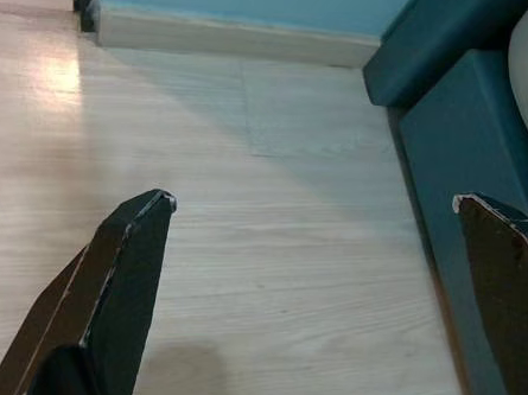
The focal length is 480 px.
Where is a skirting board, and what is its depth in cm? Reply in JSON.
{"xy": [224, 38], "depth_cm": 76.2}
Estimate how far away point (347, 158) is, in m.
0.80
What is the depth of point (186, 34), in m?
0.74
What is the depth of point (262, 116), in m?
0.79
